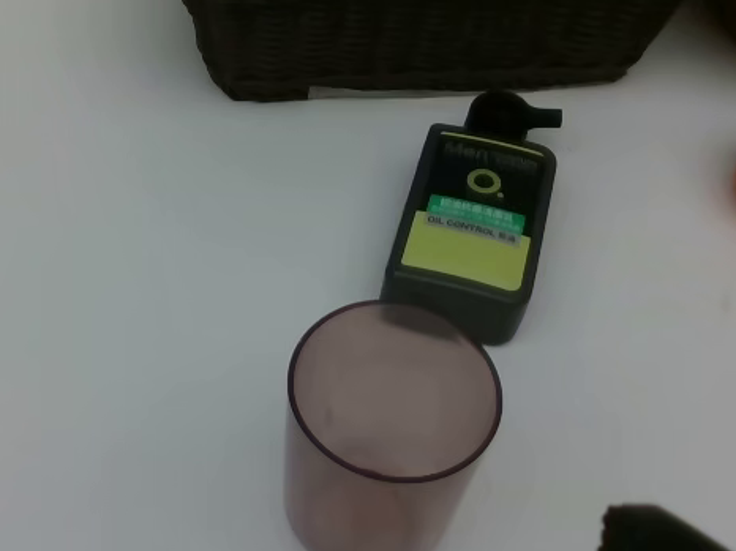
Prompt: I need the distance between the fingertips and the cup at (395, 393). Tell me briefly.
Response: roughly 24.3 cm

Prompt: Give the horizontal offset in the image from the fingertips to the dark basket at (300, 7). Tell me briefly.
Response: Roughly 2.3 cm right for the dark basket at (300, 7).

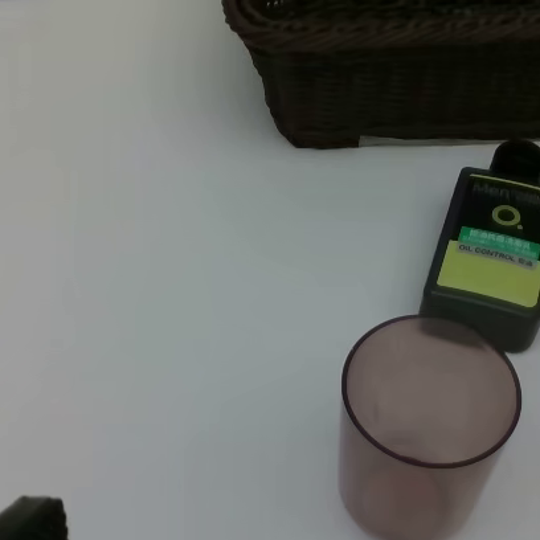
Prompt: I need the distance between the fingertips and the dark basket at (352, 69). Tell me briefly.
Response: roughly 39.5 cm

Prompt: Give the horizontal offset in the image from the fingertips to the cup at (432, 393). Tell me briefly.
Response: Roughly 5.2 cm right for the cup at (432, 393).

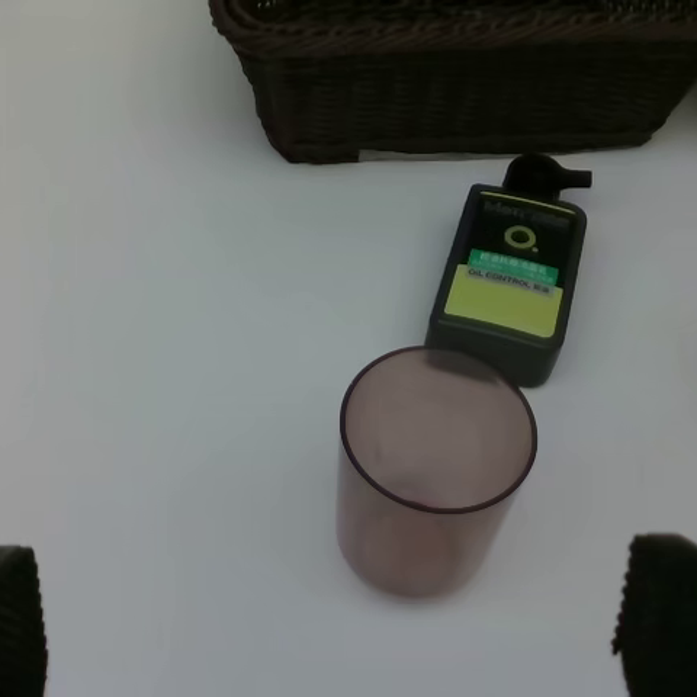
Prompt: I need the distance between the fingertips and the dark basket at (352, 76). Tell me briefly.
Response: roughly 39.4 cm

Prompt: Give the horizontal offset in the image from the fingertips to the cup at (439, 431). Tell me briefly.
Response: Roughly 5.2 cm right for the cup at (439, 431).

